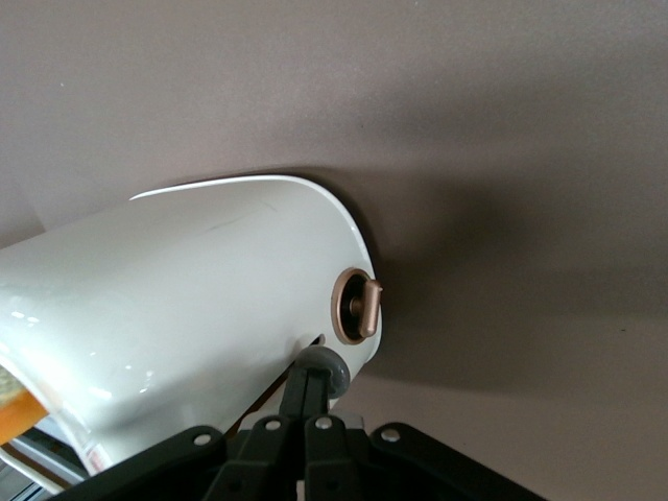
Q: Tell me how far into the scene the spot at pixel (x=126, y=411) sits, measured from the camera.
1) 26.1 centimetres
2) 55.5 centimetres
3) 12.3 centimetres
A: 3
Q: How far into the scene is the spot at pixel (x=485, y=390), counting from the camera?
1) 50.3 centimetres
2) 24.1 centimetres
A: 2
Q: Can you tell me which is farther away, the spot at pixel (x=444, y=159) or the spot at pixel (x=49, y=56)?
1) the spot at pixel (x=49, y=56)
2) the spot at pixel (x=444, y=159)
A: 1
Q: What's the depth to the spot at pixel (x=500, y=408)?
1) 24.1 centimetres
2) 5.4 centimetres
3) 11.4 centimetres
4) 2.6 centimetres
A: 1
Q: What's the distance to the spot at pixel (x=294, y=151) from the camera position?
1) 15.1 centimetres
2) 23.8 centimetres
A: 2
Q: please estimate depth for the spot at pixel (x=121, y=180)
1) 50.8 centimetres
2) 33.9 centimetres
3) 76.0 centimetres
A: 2
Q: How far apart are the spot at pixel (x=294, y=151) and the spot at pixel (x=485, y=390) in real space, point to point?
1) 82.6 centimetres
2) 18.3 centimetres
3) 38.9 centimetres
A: 2
